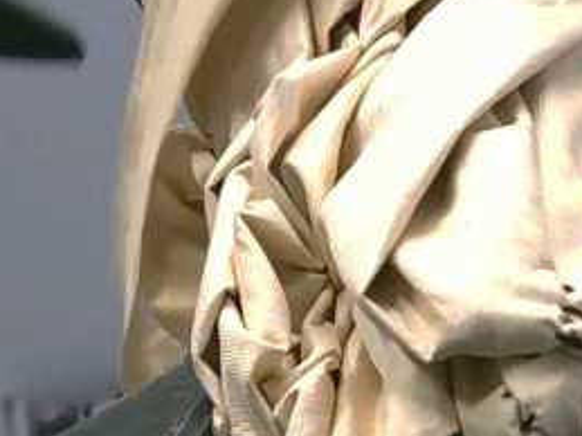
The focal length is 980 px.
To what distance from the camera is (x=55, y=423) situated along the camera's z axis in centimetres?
89.4

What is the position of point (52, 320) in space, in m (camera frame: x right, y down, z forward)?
(-0.200, 0.087, 0.873)

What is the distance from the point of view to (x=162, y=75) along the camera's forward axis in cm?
14.8

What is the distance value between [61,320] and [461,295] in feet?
2.69

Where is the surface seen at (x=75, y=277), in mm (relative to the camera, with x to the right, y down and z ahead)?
(-178, 50, 855)

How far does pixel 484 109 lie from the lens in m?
0.10

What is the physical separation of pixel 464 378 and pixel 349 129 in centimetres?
3.4

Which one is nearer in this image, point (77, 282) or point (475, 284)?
point (475, 284)

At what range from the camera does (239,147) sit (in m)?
0.12

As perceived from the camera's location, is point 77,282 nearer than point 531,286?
No

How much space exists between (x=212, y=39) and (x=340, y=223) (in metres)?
0.05

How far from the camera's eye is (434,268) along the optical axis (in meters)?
0.09

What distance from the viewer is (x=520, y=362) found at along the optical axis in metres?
0.09

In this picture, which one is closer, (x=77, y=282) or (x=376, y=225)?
(x=376, y=225)

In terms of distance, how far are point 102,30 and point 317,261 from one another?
2.250 ft

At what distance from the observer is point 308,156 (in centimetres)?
10.6

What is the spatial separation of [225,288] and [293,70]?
2.7 cm

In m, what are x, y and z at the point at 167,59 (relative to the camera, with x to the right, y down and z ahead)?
(-0.018, -0.023, 0.147)

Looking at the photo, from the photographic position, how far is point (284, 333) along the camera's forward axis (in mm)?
102

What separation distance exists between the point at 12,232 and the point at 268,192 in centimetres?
74.2

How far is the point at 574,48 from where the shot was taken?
108 millimetres
